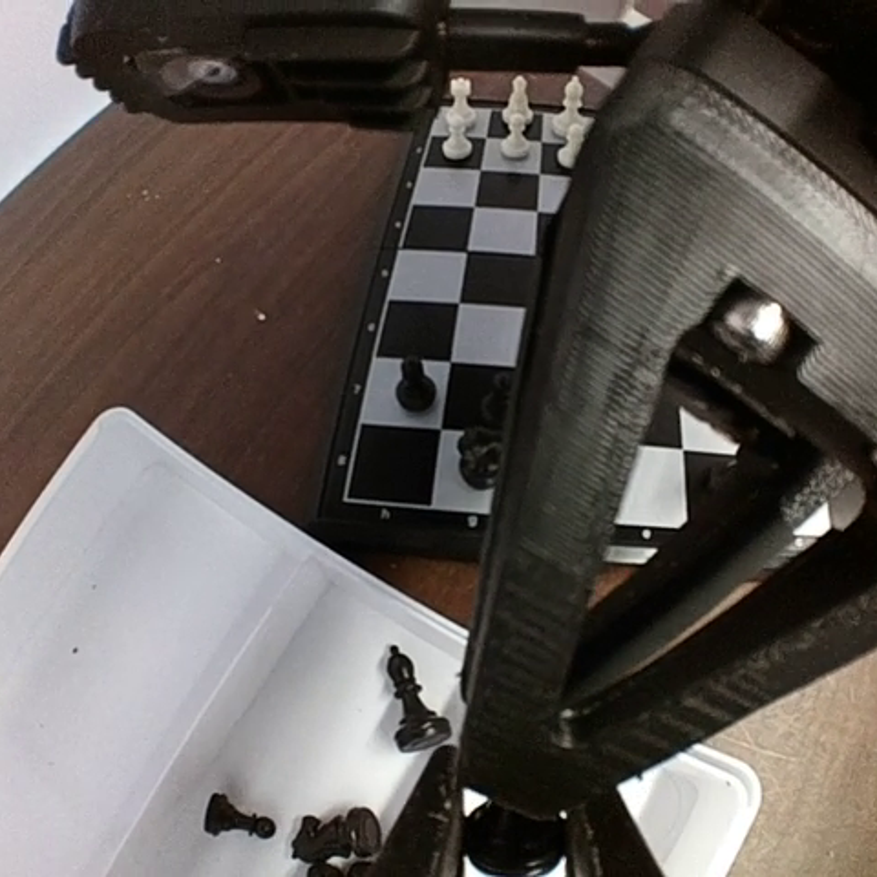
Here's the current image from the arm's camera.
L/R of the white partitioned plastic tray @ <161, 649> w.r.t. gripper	left
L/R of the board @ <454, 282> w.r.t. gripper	left
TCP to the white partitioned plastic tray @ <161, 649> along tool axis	90 mm
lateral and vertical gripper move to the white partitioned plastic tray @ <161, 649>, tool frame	left 135 mm; down 64 mm
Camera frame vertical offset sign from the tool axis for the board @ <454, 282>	up
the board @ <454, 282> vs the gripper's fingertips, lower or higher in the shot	higher
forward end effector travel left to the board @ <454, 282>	213 mm
